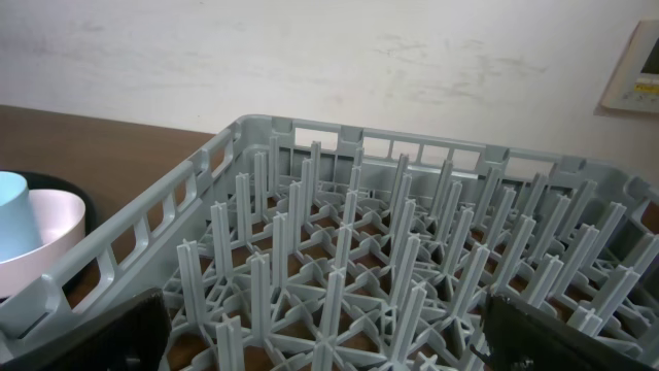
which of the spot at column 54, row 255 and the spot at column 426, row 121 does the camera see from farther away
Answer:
The spot at column 426, row 121 is the farther one.
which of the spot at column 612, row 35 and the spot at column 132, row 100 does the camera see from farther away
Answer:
The spot at column 132, row 100 is the farther one.
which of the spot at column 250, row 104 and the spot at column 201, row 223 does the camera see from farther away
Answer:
The spot at column 250, row 104 is the farther one.
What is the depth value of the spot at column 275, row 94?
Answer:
Approximately 60.0cm.
